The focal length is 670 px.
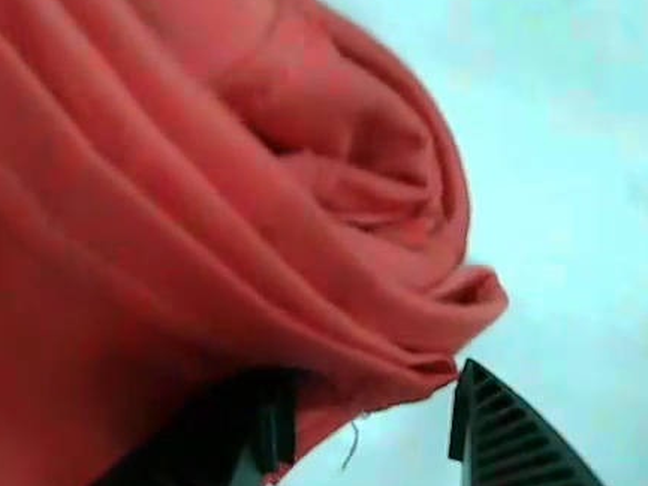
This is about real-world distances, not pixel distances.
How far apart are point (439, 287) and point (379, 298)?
13mm

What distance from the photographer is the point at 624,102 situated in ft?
0.376

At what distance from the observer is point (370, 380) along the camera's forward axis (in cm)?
13.3

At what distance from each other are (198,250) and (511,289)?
6.0 centimetres

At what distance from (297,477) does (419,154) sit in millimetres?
81

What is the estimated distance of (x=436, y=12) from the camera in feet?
0.360

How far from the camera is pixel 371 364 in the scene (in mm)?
131

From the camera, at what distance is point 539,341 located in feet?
0.446

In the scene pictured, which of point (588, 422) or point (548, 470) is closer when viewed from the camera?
point (548, 470)

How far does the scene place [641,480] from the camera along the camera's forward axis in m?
0.152

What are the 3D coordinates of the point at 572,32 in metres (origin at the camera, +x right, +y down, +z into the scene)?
(0.039, -0.033, 0.110)

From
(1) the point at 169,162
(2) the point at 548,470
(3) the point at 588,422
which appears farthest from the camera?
(3) the point at 588,422

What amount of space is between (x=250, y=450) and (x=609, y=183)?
0.255ft

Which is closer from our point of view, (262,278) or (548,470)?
(548,470)

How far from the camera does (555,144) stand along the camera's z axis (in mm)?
118

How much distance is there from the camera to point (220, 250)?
123 mm

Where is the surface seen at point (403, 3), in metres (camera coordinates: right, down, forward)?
(0.013, -0.038, 0.110)

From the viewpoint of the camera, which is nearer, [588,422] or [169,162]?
[169,162]

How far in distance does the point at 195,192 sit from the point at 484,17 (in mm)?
56

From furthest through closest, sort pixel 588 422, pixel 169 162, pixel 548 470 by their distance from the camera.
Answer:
pixel 588 422 → pixel 169 162 → pixel 548 470

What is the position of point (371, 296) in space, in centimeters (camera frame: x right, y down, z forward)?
(0.9, 1.0, 12.9)

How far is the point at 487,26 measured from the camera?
11.0cm
